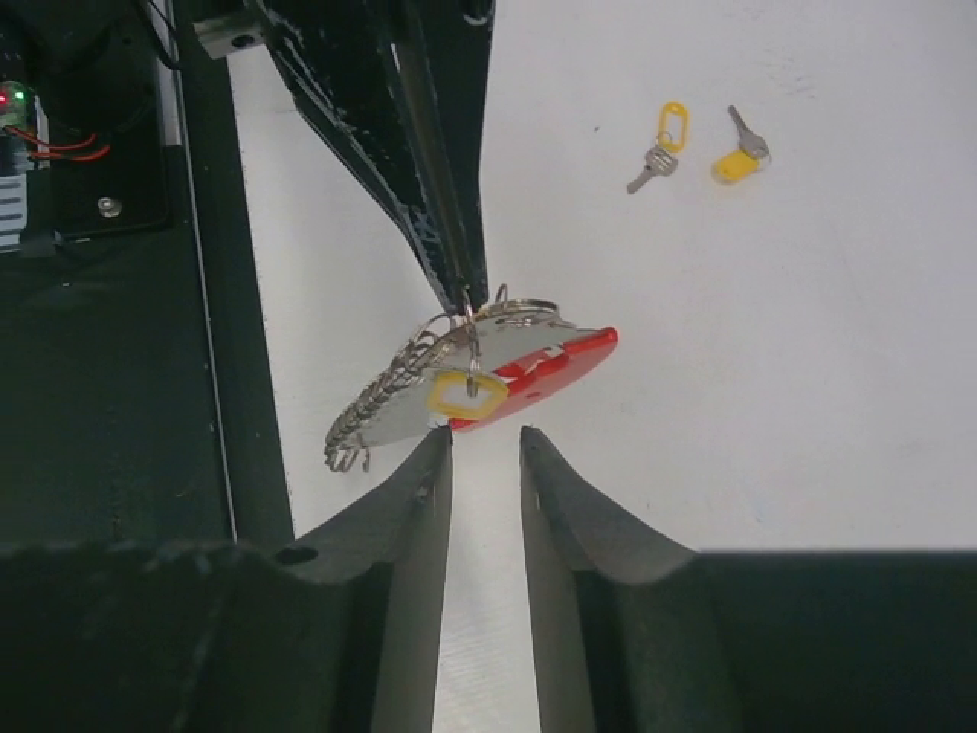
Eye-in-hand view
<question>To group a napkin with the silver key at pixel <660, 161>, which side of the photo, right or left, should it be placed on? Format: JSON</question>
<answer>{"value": "right"}</answer>
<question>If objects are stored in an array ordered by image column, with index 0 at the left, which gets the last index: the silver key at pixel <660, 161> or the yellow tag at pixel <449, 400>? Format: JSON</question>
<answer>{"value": "the silver key"}</answer>
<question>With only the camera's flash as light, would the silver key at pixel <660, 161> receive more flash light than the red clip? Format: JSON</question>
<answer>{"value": "no"}</answer>
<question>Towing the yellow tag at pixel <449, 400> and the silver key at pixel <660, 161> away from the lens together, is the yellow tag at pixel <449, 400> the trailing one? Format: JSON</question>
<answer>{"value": "yes"}</answer>
